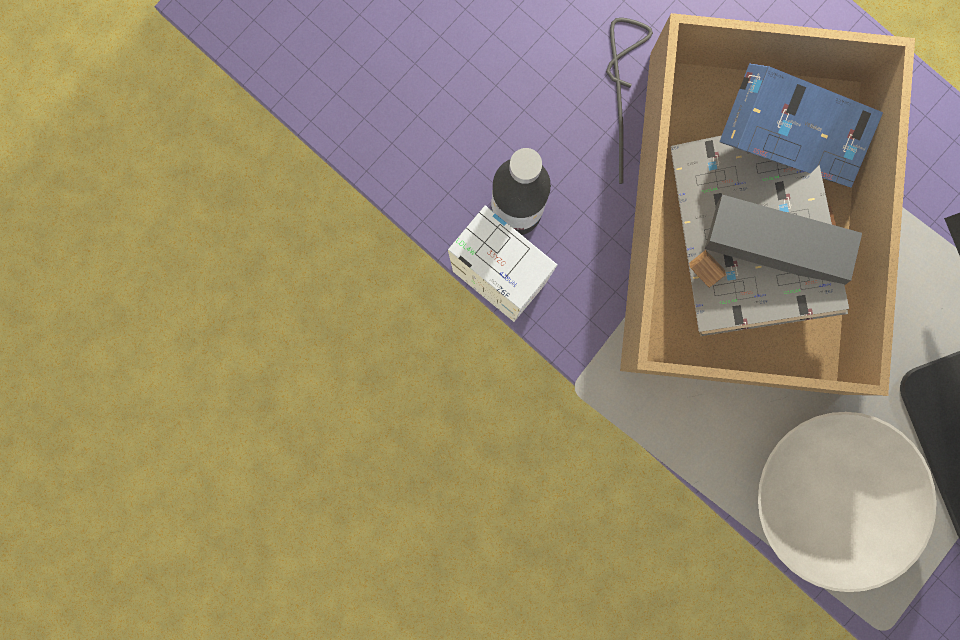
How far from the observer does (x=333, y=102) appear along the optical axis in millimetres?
1107

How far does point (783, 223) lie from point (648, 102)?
221mm

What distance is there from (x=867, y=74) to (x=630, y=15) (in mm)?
282

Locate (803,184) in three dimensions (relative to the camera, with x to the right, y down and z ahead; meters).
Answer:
(0.355, -0.149, 1.020)

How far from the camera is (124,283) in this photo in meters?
1.904

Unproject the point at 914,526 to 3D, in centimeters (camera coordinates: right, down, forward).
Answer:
(48.2, 22.9, 103.3)

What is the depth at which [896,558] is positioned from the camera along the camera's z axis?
102.9 cm

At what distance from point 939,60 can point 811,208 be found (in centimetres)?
117.5

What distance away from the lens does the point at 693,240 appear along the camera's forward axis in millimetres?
1040

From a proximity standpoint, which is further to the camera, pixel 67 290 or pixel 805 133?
pixel 67 290

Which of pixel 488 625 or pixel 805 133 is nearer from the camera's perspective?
pixel 805 133

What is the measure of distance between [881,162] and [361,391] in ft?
3.768

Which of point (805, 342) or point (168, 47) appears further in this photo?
point (168, 47)

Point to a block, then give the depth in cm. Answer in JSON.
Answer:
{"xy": [707, 268], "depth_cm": 99.9}

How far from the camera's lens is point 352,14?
1.114 metres

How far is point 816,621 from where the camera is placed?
1.854 metres

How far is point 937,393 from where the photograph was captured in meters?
1.070

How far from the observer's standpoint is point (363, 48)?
3.646ft
